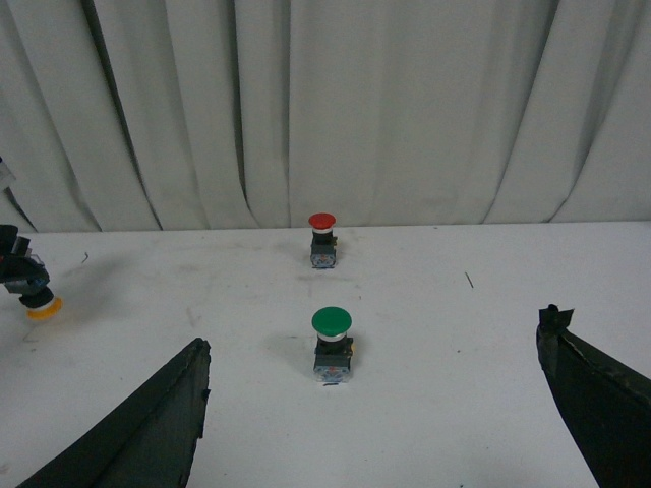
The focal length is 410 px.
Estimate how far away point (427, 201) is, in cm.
67.3
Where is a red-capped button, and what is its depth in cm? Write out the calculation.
Location: (319, 221)
Opposite edges: (308, 221), (335, 221)
Span in the image = 335 - 308 = 27 px
Actual span ≈ 3.7 cm
Depth = focal length · actual span / span in the image = 410 · 3.7 / 27 = 56.2 cm
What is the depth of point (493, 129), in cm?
59.4
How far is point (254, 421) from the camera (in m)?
0.381
